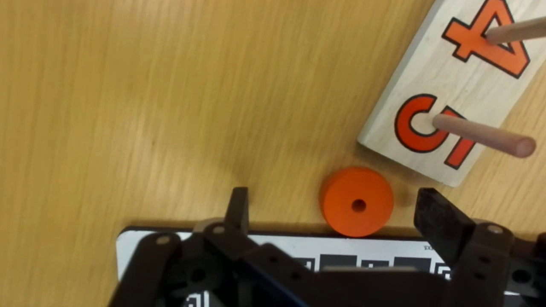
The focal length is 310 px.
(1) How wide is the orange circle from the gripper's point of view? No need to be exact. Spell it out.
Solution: Four centimetres
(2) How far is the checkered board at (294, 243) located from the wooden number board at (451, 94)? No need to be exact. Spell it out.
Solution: Eleven centimetres
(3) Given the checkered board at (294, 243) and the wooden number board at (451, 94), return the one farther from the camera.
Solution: The checkered board
